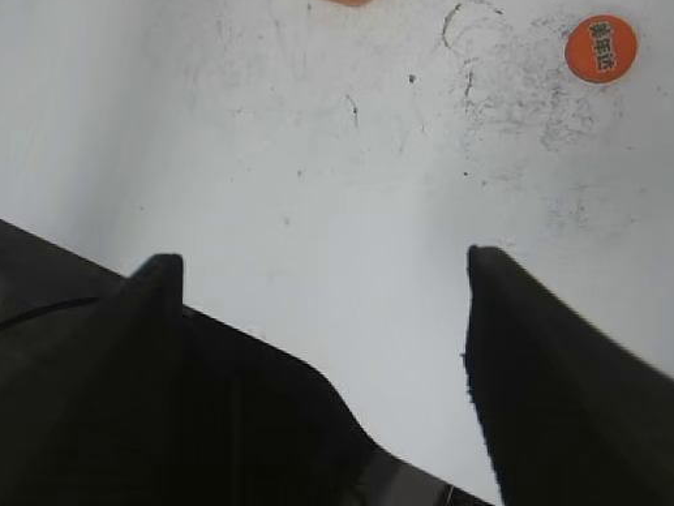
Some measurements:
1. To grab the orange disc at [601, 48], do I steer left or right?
right
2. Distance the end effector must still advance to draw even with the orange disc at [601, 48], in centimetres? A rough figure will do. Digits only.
18
